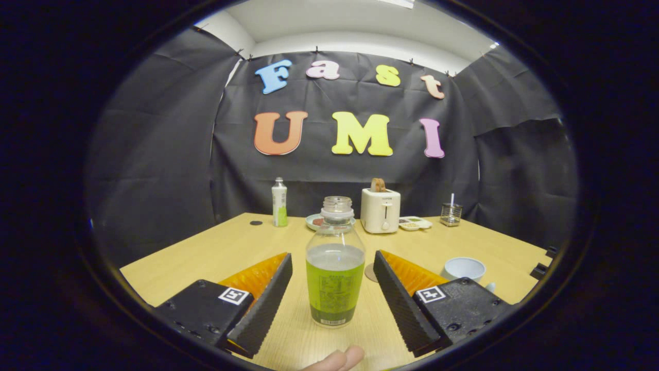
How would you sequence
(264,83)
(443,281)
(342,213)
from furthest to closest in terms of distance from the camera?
(264,83)
(342,213)
(443,281)

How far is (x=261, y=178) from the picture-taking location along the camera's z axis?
0.822m

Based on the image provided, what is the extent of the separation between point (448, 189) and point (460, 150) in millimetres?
342

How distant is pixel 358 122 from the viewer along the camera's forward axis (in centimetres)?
87.0

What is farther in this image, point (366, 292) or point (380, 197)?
point (380, 197)

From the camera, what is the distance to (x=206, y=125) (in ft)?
2.211

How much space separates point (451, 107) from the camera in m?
0.863

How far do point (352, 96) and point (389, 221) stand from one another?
33.42 inches

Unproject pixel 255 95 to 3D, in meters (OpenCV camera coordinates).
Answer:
(-0.508, -0.696, 0.815)

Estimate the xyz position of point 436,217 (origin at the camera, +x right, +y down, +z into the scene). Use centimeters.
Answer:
(53.2, 17.2, 73.5)

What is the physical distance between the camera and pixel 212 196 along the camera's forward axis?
29.83 inches

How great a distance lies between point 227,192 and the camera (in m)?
0.797

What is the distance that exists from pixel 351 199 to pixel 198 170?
2.808ft

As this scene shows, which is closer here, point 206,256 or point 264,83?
point 206,256

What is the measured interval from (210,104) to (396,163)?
119.9 cm

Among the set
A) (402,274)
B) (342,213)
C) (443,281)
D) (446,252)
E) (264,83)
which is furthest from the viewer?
(264,83)

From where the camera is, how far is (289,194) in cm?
83.9

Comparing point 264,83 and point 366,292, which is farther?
point 264,83

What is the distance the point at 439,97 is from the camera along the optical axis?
0.865 meters

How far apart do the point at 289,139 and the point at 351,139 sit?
1.114 ft

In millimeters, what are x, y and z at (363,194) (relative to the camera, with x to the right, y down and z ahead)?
(119, 26, 673)

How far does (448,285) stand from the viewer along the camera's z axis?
6.4cm

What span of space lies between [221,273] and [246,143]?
2.630 feet
